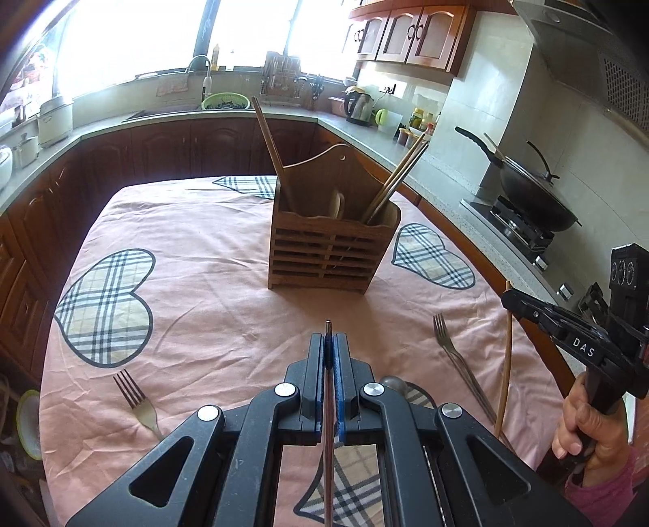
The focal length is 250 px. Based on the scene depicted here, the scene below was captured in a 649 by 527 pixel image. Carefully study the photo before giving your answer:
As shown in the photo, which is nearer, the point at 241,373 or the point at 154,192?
the point at 241,373

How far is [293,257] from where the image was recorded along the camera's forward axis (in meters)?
0.312

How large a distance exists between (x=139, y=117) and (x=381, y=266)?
63.68 inches

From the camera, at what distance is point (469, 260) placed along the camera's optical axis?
0.567 meters

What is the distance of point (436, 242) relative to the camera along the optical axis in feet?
1.751

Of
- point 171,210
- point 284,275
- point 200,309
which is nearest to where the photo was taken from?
point 200,309

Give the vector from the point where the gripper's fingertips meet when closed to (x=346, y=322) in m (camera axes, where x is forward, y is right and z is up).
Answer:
(0.200, 0.027, -0.023)

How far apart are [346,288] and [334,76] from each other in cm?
227.6

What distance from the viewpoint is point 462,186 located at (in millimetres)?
872

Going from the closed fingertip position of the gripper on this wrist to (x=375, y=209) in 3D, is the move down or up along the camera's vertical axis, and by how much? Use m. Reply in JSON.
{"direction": "up", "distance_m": 0.126}

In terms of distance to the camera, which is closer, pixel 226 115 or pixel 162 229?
pixel 162 229

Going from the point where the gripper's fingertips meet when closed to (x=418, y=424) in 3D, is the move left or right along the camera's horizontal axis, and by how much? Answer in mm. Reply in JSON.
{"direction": "right", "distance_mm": 28}

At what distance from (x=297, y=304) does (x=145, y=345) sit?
20.6 cm

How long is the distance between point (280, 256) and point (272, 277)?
38 mm

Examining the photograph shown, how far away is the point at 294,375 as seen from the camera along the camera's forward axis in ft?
0.287

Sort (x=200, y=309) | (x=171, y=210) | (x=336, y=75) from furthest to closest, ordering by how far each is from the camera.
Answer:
(x=336, y=75), (x=171, y=210), (x=200, y=309)

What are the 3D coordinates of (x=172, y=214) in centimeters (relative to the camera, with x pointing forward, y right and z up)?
(41.5, -29.9, 12.4)

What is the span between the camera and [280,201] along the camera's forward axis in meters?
0.275

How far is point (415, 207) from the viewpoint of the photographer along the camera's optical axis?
0.659 m

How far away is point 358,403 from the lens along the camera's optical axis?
74 mm

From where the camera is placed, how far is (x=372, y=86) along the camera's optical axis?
1.698 m

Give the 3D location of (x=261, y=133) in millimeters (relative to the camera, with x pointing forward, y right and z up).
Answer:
(1248, -372, 838)

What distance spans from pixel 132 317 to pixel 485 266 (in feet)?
2.280

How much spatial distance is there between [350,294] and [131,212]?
0.471 metres

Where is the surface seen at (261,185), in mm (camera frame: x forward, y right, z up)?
(562, -155, 221)

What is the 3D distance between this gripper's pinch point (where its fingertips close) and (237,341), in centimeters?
18.1
